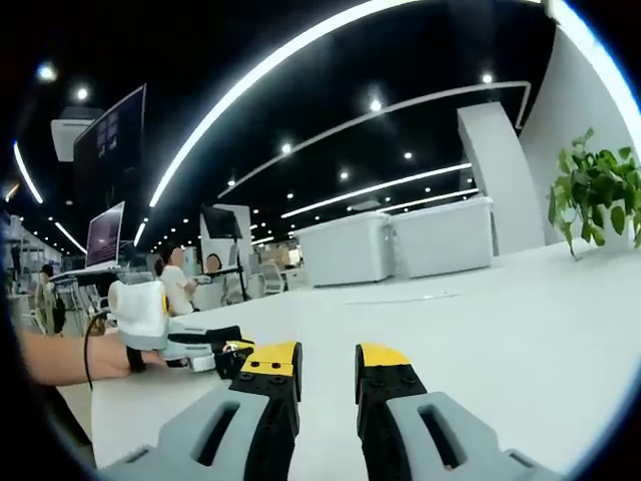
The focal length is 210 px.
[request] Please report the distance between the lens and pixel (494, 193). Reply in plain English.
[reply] In camera coordinates, pixel (494, 193) has a depth of 6.6 feet.
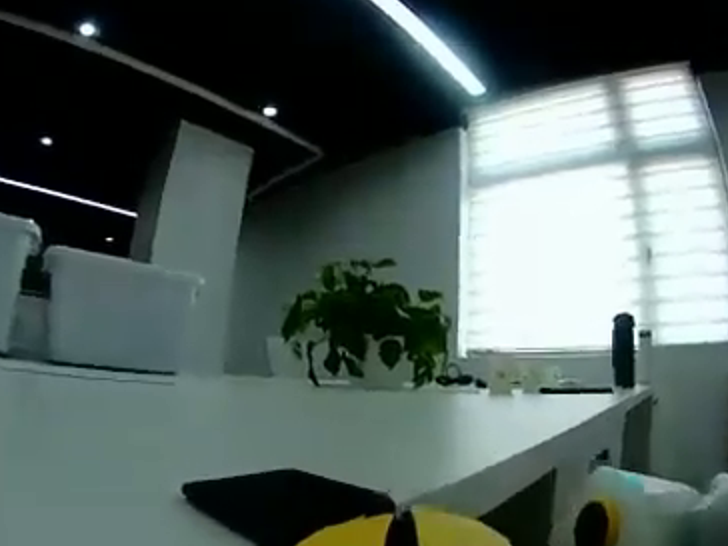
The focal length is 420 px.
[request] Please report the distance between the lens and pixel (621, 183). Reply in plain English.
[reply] In camera coordinates, pixel (621, 183) has a depth of 7.1 feet.
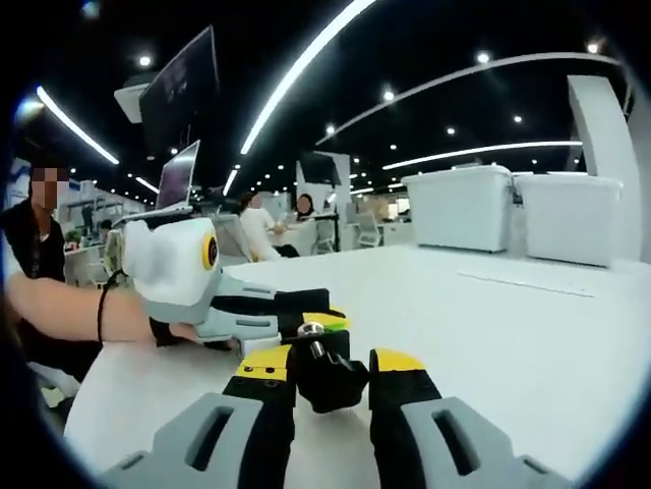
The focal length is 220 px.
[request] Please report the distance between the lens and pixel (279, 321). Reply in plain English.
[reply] In camera coordinates, pixel (279, 321) has a depth of 0.5 feet.
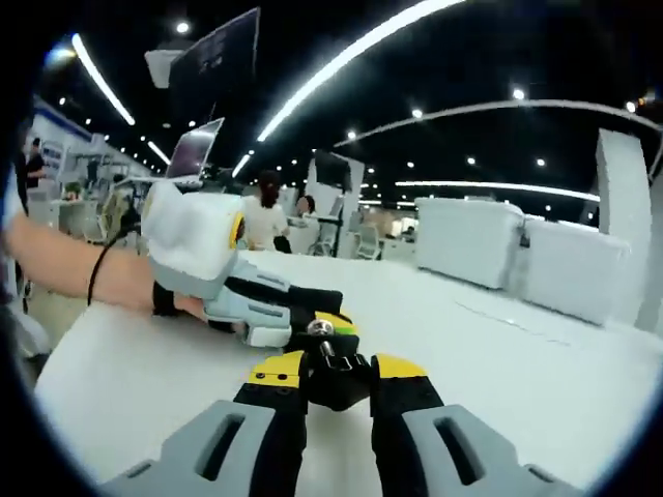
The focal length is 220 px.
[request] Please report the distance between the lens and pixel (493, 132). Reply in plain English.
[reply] In camera coordinates, pixel (493, 132) has a depth of 8.6 feet.
